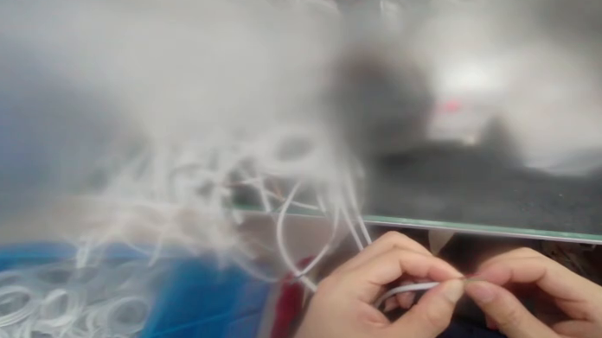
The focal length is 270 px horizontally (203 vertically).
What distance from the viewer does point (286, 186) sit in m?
0.328

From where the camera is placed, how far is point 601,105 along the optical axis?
0.853 feet

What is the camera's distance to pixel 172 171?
382 millimetres

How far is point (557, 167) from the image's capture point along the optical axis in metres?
0.245

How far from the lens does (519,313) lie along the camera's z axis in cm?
12.2

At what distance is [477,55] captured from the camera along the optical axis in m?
0.373

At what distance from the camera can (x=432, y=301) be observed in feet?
0.467

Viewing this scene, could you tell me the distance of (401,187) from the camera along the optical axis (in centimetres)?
29.2

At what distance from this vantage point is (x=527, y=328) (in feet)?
0.384
